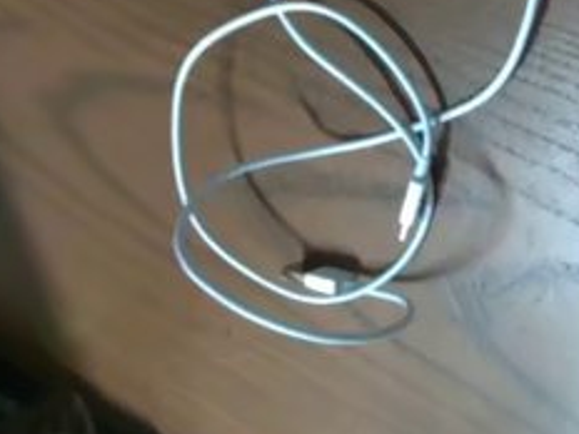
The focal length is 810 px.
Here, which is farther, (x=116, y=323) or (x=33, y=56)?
(x=116, y=323)

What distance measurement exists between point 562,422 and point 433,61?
0.445ft

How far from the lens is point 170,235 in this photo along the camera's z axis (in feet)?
1.224

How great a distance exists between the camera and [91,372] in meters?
0.454

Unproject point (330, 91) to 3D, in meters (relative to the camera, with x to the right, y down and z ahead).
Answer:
(0.015, -0.045, 0.290)

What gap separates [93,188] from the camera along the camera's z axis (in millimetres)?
395

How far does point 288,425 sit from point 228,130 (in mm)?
135

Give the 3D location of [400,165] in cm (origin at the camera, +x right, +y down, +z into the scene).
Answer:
(3.9, -1.8, 28.2)

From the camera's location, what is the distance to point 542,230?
0.255 metres

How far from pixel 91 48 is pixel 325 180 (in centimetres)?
12.3

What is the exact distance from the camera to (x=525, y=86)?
0.241m

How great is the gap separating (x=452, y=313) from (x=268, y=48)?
0.117 meters

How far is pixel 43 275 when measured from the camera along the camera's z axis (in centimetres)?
44.7

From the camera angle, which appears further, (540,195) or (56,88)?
(56,88)

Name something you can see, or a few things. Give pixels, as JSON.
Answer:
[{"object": "white cable", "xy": [415, 23]}]

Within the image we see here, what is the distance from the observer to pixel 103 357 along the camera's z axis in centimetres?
44.2

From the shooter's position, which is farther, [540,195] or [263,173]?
[263,173]

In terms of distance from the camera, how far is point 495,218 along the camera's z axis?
0.870 ft
